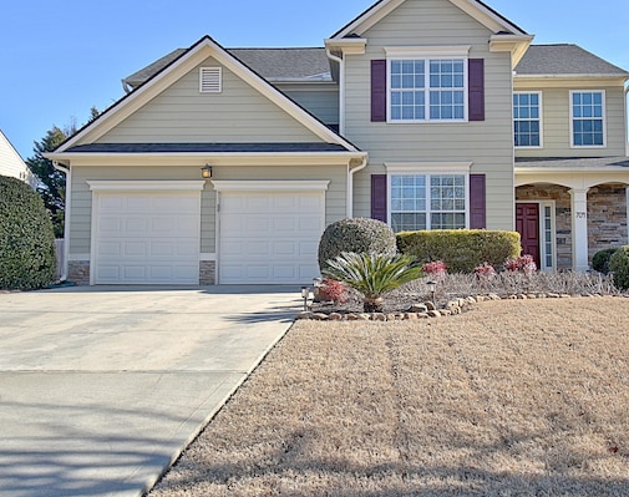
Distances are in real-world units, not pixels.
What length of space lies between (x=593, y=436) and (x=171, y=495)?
2507 mm

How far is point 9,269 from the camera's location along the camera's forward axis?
1208cm

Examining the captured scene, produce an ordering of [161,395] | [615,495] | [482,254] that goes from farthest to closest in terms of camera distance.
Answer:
[482,254]
[161,395]
[615,495]

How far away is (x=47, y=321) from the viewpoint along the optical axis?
7803 mm

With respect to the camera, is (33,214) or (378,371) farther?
(33,214)

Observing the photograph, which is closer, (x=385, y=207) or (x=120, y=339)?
(x=120, y=339)

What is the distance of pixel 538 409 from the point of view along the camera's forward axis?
394cm

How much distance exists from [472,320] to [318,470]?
4504 mm

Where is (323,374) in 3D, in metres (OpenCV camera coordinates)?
(0.07, 1.05, 4.75)

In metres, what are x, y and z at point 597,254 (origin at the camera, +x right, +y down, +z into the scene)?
(7.16, 0.15, 14.19)

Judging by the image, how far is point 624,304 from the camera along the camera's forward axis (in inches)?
317

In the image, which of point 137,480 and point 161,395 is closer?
point 137,480

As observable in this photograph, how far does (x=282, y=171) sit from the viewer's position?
13361 millimetres

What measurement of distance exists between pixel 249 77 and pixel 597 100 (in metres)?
10.00

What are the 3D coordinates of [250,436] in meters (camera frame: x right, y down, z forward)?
(-0.39, 1.15, 3.49)

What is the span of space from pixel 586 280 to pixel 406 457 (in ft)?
27.1

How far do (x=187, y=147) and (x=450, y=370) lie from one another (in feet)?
33.7

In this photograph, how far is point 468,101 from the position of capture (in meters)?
14.0

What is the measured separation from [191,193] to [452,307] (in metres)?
7.68

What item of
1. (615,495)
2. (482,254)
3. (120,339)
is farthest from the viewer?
(482,254)

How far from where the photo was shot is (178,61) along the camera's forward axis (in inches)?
534

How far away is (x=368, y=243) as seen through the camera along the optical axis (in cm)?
1063

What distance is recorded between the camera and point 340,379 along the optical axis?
15.2ft
